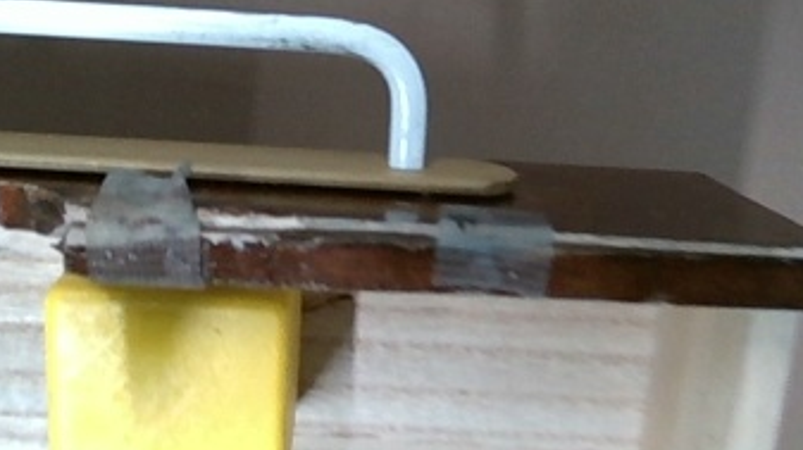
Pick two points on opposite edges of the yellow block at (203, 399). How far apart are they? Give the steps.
Actual span ~ 5.0 cm
Opposite edges: (48, 389), (293, 405)
Apparent span = sqrt((293 - 48)**2 + (405 - 389)**2) = 246 px
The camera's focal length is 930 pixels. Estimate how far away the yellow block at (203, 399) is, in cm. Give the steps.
Depth = focal length * actual span / apparent span = 930 * 5.0 / 246 = 18.9 cm
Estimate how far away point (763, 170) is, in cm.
34.7
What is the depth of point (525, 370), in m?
0.24
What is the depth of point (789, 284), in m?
0.16
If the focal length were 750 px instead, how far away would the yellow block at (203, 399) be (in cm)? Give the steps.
Depth = focal length * actual span / apparent span = 750 * 5.0 / 246 = 15.2 cm
